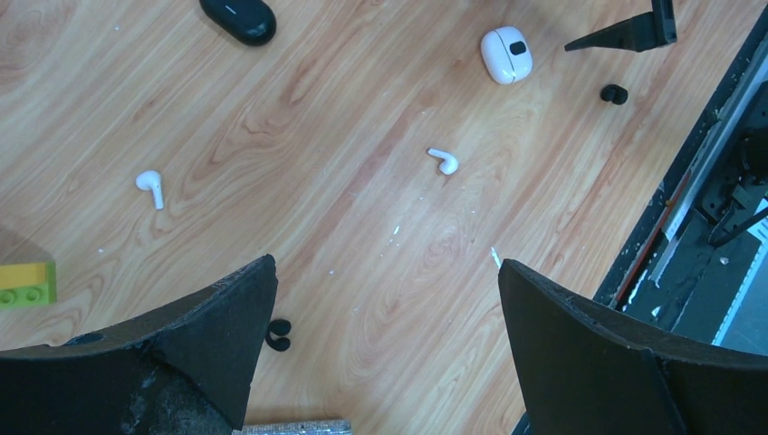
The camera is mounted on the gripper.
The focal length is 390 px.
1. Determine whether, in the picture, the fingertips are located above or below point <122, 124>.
The fingertips appear below point <122, 124> in the picture.
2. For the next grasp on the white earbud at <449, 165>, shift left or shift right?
Easy: right.
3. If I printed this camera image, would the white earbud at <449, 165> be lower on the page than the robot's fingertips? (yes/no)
No.
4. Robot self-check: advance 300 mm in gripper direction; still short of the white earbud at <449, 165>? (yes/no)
no
